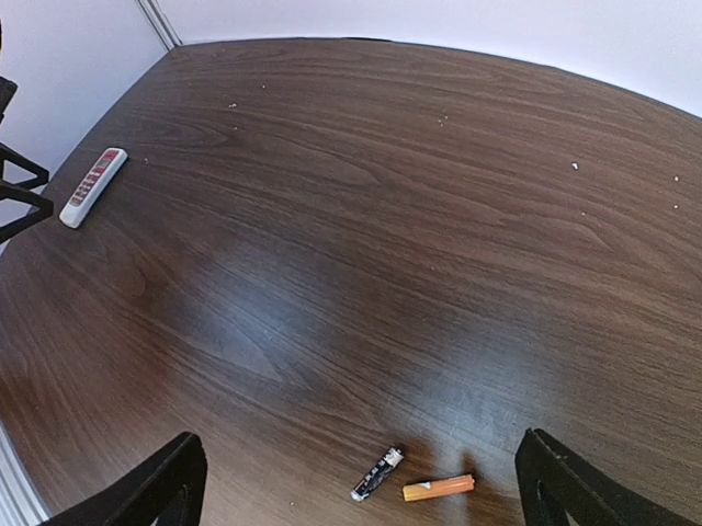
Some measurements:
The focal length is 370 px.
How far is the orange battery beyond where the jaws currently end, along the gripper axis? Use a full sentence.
Along the gripper's pointing direction, the orange battery lies ahead of the fingertips by 2.3 inches.
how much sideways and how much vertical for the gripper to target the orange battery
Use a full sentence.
The horizontal and vertical correction to target the orange battery is 2.4 inches to the right and 4.5 inches down.
